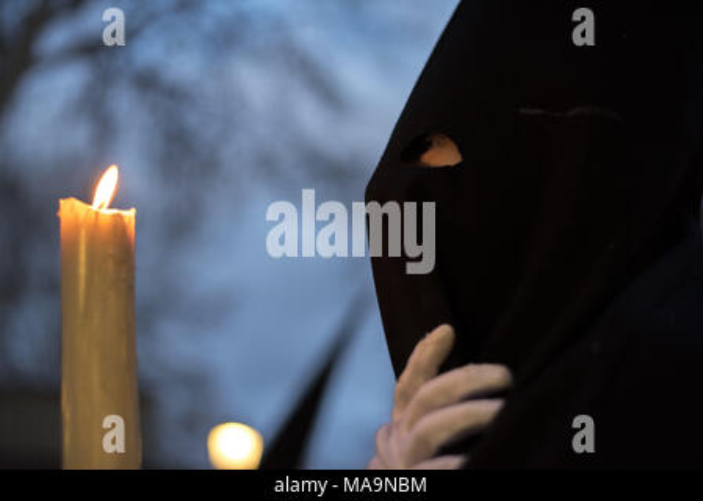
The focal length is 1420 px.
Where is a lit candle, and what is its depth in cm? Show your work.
Position in the image: (99, 332)
Edges: (102, 467), (105, 173)
Apparent size = √((105 - 102)² + (467 - 173)²) = 294 px
True size ≈ 21.0 cm
Distance = focal length × true size / apparent size = 1420 × 21.0 / 294 = 101.4 cm
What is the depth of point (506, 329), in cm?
127.8
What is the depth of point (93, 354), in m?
1.01
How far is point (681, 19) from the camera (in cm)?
138.7
